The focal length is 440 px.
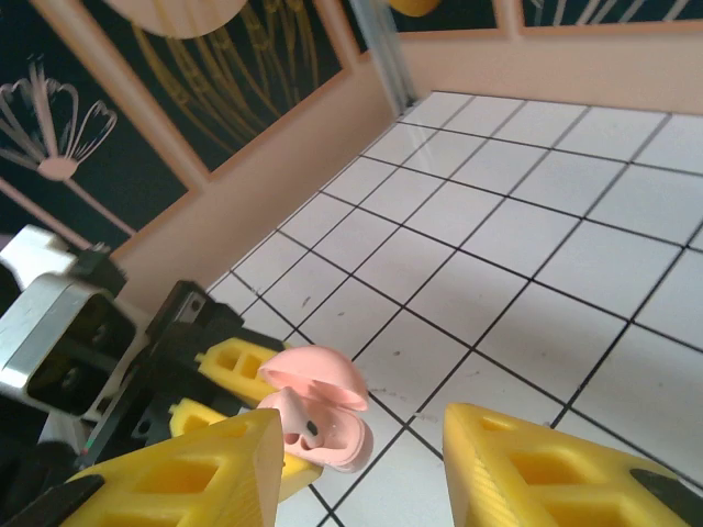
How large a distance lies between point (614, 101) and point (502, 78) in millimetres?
174

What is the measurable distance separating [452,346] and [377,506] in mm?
165

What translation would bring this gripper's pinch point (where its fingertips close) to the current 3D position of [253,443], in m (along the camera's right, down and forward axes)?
(-0.019, -0.005, -0.020)

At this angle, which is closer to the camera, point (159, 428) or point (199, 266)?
point (159, 428)

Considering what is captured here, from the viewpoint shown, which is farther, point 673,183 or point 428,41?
point 428,41

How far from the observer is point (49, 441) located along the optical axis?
395mm

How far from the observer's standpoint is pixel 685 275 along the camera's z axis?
1.287 feet

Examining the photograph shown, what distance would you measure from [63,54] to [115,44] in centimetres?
6.4

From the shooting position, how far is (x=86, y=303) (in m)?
0.152

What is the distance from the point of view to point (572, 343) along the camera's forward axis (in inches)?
15.51

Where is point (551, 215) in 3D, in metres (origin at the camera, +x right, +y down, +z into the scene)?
(0.233, -0.061, 0.501)

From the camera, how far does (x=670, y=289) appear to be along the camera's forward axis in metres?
0.390

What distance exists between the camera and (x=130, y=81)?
590 mm

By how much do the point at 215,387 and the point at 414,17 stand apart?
2.389 feet

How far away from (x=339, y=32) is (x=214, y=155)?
12.17 inches

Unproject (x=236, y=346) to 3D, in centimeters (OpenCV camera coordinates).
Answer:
(-5.2, 3.6, 19.9)

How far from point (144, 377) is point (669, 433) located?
36.1cm

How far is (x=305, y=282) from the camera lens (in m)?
0.600

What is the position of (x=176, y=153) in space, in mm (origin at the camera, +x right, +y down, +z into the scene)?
(-267, -175, 659)

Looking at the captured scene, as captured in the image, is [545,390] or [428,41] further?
[428,41]

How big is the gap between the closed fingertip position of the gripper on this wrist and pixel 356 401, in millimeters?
69

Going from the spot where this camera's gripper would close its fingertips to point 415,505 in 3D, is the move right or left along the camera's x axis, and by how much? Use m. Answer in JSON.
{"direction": "right", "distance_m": 0.051}

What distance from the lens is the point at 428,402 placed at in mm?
412

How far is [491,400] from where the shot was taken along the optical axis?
390 mm

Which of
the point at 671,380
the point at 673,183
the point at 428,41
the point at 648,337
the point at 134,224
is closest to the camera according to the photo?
the point at 671,380

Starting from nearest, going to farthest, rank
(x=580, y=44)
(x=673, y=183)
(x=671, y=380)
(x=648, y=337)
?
1. (x=671, y=380)
2. (x=648, y=337)
3. (x=673, y=183)
4. (x=580, y=44)

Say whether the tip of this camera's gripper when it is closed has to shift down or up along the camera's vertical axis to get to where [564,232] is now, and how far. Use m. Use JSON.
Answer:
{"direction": "up", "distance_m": 0.074}
